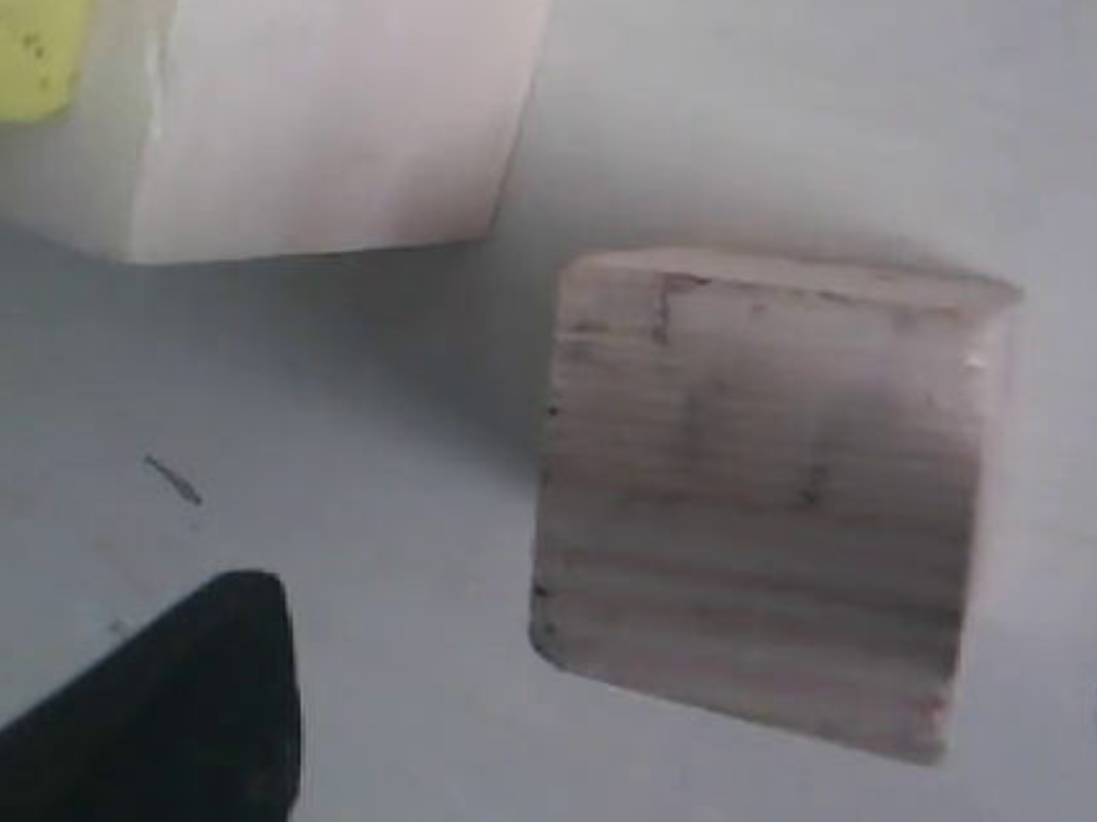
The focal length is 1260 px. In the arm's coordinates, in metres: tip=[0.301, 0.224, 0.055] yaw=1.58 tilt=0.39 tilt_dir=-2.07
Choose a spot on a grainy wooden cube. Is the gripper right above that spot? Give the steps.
Grainy wooden cube: pixel (769, 494)
Where the gripper would land: (770, 572)
Offset right in the image: about -0.001 m
Offset up in the image: about 0.009 m
Image right, in the arm's axes = (cos(yaw), sin(yaw)) = (cos(1.58), sin(1.58)) = (-0.009, 1.000)
Image up, in the arm's axes = (-sin(yaw), cos(yaw)) = (-1.000, -0.009)
Move = offset right * image right + offset up * image up = -0.001 * (-0.009, 1.000) + 0.009 * (-1.000, -0.009) = (-0.009, -0.001) m
New position = tip + move = (0.301, 0.224) + (-0.009, -0.001) = (0.292, 0.223) m
Distance to move = sqrt((-0.009)^2 + (-0.001)^2) = 0.009 m
Lined up (within 0.02 m)? 0.009 < 0.02, so yes
